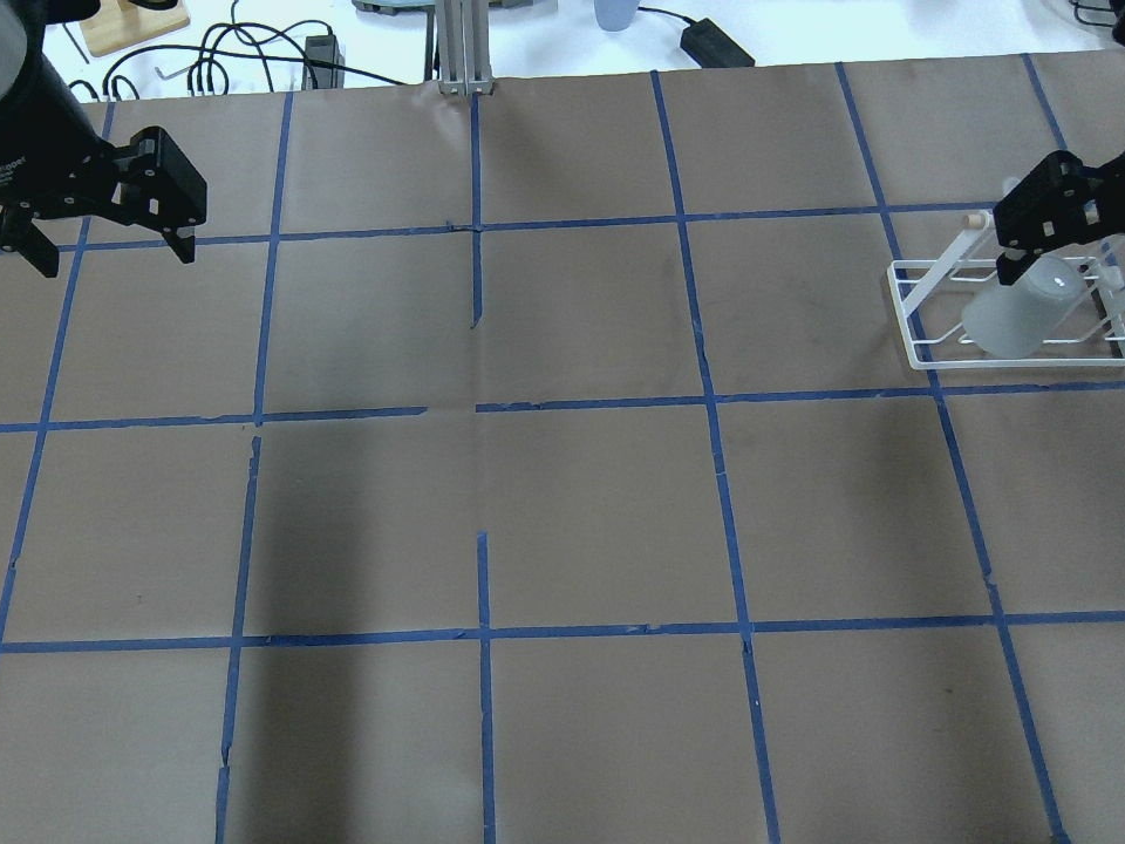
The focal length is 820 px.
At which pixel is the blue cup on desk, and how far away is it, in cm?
(614, 15), 118.5 cm
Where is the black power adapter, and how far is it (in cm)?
(708, 46), 115.5 cm
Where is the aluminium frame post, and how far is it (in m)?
(463, 26), 0.971 m
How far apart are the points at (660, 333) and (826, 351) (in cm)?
18.0
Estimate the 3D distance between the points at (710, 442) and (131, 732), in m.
0.64
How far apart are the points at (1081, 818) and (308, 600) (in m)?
0.70
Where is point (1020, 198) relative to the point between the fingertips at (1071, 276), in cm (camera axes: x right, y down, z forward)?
-7.8, -3.5, -6.4
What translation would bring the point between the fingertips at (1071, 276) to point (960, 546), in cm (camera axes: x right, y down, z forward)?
7.4, 22.0, 24.5
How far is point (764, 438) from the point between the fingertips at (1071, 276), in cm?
33.9
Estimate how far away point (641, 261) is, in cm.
94.7
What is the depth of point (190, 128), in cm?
107.7
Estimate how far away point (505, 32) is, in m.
1.22
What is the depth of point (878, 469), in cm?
83.2
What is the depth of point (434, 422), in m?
0.88
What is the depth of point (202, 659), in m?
0.79
